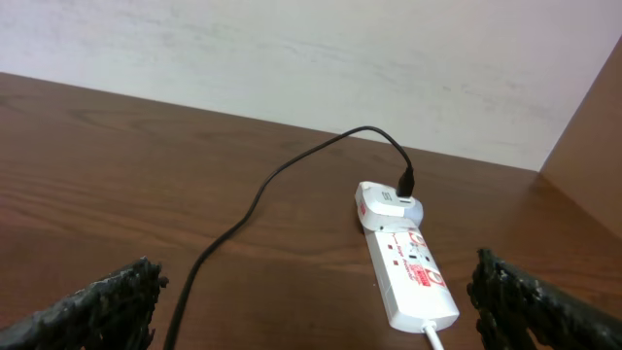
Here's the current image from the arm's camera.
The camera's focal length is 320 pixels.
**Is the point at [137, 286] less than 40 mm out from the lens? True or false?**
False.

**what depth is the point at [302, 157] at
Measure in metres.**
Approx. 0.508 m.

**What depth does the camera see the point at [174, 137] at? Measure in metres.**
Approx. 0.489 m.

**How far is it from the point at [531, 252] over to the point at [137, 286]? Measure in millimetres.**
Approx. 464 mm.

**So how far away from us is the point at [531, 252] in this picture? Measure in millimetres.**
Approx. 401 mm.

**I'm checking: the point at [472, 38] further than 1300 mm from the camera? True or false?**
False.

